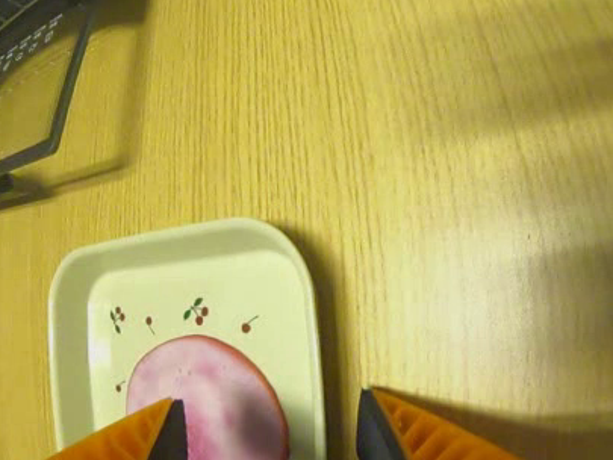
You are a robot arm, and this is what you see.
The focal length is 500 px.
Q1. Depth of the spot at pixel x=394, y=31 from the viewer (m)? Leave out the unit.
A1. 0.156

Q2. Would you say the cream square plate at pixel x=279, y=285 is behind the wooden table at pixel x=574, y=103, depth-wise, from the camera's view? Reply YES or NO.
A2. YES

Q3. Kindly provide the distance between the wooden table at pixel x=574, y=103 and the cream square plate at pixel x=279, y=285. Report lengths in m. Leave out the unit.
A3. 0.115

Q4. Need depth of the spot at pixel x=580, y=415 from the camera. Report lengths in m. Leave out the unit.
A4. 0.109

